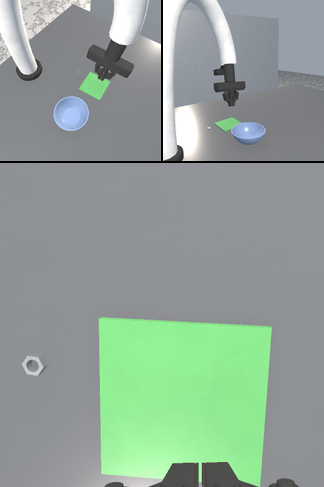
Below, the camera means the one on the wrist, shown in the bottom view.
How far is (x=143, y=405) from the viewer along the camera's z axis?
18.8 cm

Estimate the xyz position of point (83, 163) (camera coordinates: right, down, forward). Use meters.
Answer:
(-0.035, -0.073, 0.176)

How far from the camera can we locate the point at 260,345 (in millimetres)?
170

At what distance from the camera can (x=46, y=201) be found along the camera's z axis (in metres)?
0.18

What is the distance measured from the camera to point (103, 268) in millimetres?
183

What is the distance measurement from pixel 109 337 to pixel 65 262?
42 millimetres

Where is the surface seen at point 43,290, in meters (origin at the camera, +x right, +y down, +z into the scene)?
(-0.057, -0.017, 0.192)

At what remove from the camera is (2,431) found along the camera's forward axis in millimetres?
211

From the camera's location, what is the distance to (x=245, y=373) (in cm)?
17.4

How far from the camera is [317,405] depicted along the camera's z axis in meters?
0.17

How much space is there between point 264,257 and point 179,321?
0.165ft

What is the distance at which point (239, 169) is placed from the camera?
16.2 centimetres

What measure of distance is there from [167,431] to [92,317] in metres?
0.07

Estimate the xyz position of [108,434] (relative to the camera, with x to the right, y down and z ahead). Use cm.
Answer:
(-2.7, 5.5, 19.5)

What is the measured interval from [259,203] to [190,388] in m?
0.09

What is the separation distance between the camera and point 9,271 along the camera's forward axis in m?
0.19
